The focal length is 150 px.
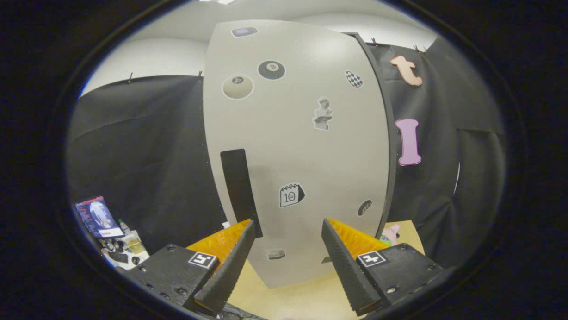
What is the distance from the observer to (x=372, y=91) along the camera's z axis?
0.26 m

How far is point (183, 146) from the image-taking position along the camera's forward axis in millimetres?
894

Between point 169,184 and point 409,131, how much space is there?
1629 millimetres

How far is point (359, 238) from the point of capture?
10.1 centimetres

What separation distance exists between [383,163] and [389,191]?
0.10 metres

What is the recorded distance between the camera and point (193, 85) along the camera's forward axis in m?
0.88

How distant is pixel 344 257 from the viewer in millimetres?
82

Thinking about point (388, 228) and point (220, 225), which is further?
point (220, 225)

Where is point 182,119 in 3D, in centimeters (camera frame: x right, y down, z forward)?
(-71.5, -34.1, 86.4)

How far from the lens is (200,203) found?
0.98m

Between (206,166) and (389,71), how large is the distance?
1.51m

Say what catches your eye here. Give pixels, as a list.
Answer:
- black handle strip (240, 191)
- shoe cabinet door (298, 147)

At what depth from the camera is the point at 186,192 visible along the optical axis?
0.91 m

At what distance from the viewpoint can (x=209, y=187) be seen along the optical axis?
104.5cm

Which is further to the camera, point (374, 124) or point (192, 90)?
point (192, 90)

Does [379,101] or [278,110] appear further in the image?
[379,101]

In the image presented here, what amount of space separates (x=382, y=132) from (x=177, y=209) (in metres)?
1.25

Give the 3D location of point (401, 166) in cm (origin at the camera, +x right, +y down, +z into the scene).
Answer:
(74.5, 3.6, 75.5)
